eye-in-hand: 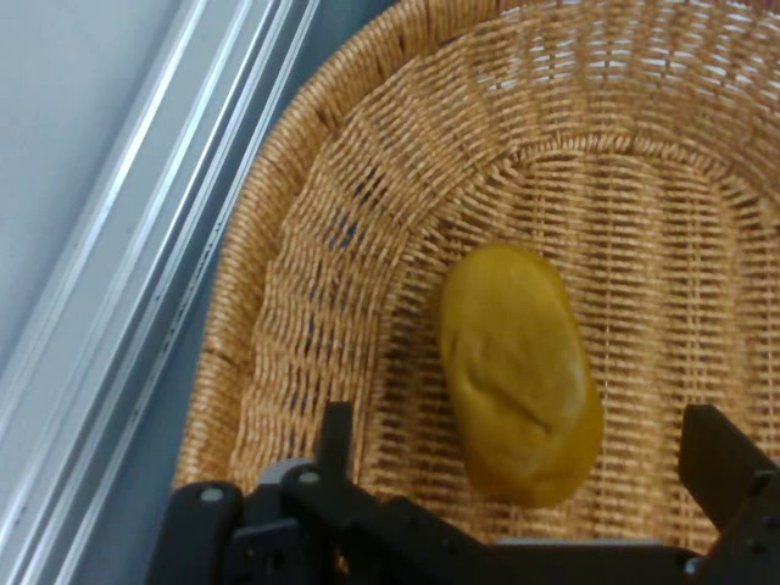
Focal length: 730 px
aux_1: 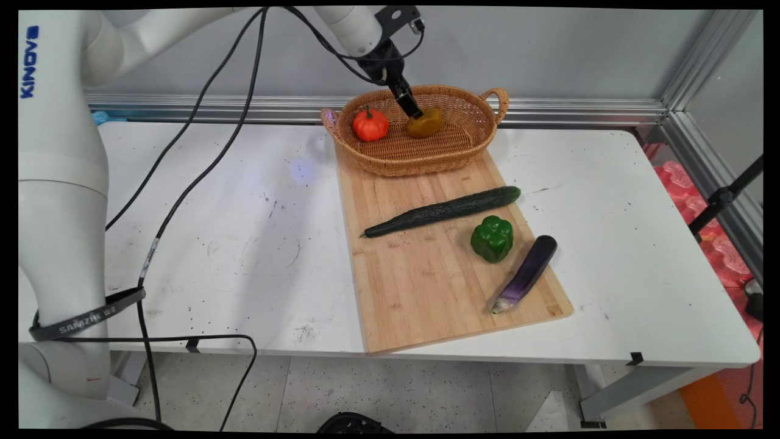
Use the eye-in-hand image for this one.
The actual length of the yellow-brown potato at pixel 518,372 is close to 0.088 m.
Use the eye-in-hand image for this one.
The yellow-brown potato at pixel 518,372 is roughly 0.045 m across.
